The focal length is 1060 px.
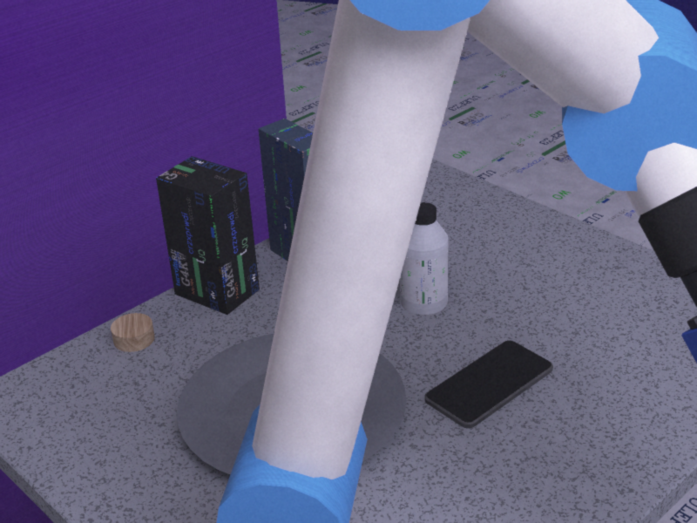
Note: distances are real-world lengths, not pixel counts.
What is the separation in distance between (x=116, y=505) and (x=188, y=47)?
0.835 metres

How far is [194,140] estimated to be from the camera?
1708 millimetres

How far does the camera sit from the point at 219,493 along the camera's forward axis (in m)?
1.022

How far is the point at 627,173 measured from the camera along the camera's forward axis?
642mm

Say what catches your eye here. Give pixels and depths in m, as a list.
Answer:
- cylinder (132, 332): 1.214 m
- bottle (425, 265): 1.214 m

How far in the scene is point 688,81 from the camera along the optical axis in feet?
1.982

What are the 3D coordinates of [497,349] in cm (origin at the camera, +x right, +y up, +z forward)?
(16.6, -9.8, 117.8)

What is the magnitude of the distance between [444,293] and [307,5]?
318.6cm

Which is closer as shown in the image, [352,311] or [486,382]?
[352,311]

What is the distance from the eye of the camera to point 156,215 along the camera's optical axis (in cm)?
171.1

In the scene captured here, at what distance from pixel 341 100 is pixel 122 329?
732 millimetres

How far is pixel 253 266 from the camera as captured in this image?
1286mm

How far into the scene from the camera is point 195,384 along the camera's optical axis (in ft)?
3.740

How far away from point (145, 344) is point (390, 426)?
0.323m

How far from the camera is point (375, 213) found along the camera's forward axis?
0.582m

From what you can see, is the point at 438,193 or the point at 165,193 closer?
the point at 165,193

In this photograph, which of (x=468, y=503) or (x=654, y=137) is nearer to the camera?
(x=654, y=137)

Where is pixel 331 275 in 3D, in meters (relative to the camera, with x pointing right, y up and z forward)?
(-0.010, -0.008, 0.609)
